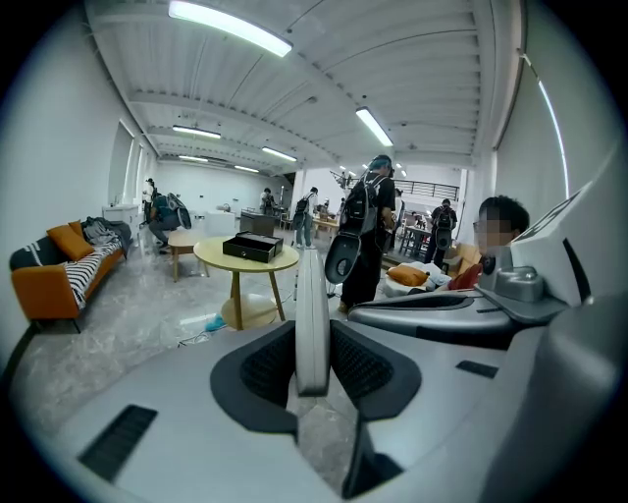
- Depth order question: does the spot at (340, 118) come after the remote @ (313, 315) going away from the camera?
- yes
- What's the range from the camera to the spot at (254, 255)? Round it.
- 0.7 meters
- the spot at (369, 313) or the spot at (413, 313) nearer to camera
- the spot at (413, 313)
